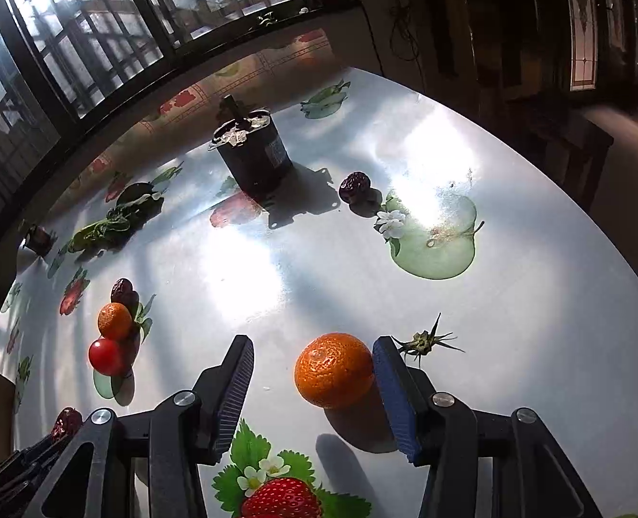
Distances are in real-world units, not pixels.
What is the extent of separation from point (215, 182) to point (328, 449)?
0.939 feet

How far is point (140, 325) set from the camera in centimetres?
20.5

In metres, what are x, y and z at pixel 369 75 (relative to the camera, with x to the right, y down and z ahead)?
(0.063, -0.224, 0.305)

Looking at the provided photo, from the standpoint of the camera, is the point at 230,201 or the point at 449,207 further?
the point at 230,201

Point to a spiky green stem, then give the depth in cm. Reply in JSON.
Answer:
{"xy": [426, 342], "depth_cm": 13.4}

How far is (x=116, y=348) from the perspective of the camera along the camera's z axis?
0.18 meters

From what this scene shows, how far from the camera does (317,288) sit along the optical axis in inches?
6.96

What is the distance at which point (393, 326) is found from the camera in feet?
0.48

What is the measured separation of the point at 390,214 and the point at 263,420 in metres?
0.15

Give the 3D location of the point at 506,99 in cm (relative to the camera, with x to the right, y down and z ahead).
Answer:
(76.3, -64.8, 88.2)

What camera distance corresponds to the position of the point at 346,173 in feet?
0.79

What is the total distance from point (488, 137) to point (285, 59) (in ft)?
1.31

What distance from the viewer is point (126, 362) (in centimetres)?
18.4

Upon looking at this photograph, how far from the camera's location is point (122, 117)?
34.38 inches

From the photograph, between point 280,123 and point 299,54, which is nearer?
point 280,123

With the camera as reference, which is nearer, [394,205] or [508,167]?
[508,167]

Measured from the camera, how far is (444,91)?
104.7 cm

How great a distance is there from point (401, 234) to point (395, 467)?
0.437 ft
